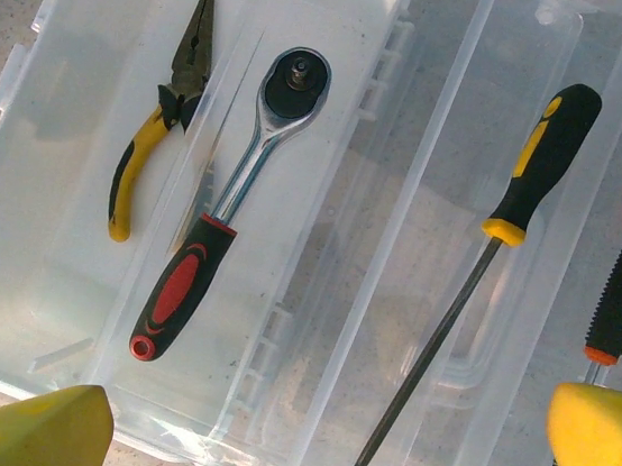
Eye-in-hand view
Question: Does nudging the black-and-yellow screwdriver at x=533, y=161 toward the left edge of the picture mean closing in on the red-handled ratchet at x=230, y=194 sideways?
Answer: yes

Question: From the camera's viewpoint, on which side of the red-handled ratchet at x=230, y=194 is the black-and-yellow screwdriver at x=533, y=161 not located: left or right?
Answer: left

